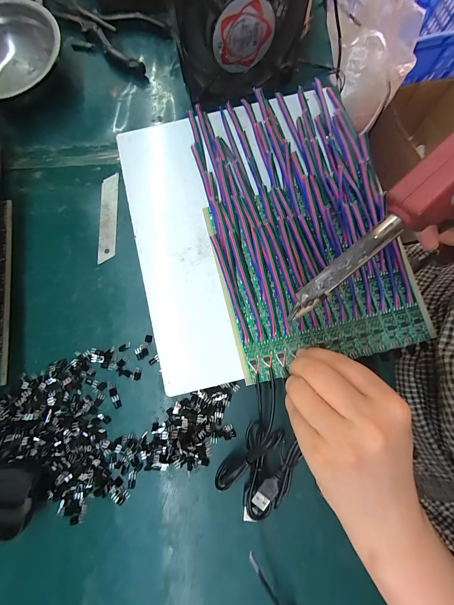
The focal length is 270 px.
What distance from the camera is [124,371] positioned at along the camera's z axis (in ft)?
0.84

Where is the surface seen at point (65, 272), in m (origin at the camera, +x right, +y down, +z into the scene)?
(-0.166, -0.030, 0.272)

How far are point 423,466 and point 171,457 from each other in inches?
10.90

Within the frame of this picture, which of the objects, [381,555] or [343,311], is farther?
[343,311]

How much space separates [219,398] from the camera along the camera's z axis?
248 mm

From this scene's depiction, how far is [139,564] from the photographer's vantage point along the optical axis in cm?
22.2

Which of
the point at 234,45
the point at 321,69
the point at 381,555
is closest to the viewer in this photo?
the point at 381,555

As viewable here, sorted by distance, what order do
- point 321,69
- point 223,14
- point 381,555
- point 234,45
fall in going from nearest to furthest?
point 381,555
point 223,14
point 234,45
point 321,69

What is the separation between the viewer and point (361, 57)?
1.578 ft

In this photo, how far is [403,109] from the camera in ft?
3.02

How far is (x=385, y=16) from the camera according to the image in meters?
0.52

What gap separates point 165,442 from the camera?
9.57 inches

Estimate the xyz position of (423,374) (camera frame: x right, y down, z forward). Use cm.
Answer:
(20.1, 7.4, 27.1)

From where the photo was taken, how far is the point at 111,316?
0.869ft

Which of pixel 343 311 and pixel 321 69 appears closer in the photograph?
pixel 343 311

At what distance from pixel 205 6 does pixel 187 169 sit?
0.408 ft

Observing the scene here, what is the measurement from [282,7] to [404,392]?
1.396ft

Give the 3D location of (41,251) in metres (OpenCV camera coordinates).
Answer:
(-0.194, -0.053, 0.277)

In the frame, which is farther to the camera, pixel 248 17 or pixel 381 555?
pixel 248 17

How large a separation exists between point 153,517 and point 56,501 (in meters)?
0.09

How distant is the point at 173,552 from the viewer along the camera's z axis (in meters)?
0.23

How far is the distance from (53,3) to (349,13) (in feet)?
1.71

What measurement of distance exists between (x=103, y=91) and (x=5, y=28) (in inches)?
4.82
